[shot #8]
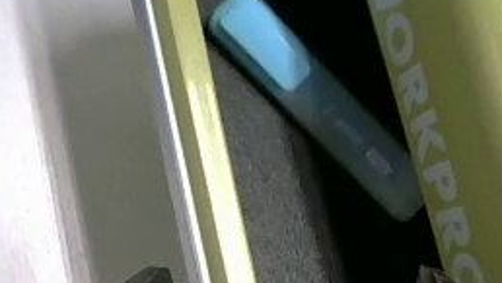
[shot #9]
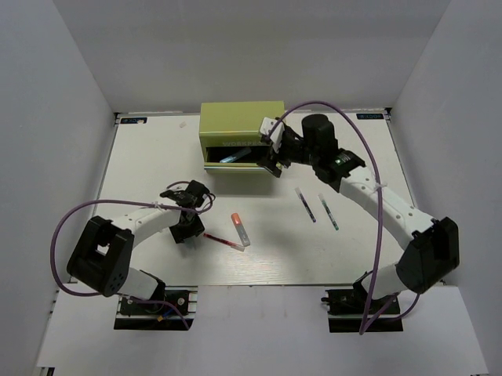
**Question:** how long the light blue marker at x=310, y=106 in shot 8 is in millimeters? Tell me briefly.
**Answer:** Estimated 118 mm.

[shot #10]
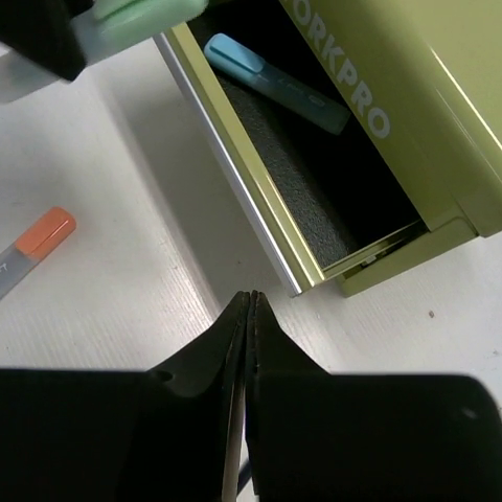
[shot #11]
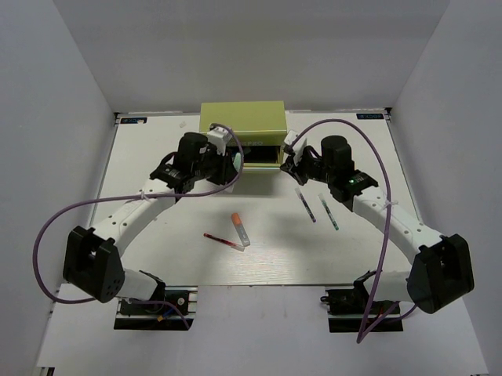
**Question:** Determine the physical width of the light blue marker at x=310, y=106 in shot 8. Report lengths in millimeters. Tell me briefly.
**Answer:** Probably around 24 mm.

